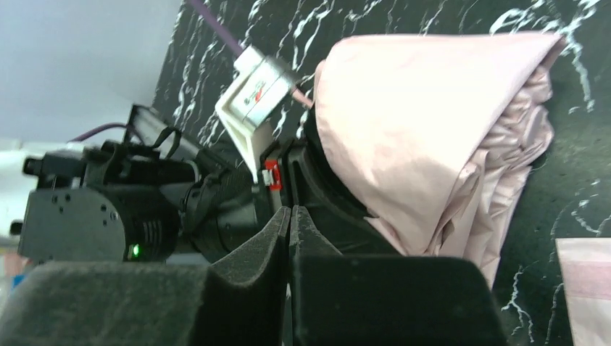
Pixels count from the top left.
Which of the two, pixel <34, 33> or pixel <39, 242>, is further from the camera? pixel <34, 33>
What's the range from the camera to pixel <391, 125> (inches)? 7.1
Pixel <148, 130> is how far from the camera (inches)? 24.5
Checking: how far is pixel <79, 249> from my camera right now (inches)? 6.3
What depth would a depth sensor at the camera report for pixel <380, 236> (inches)? 9.0
How much distance separates the camera from pixel <341, 52> (inches)? 8.4
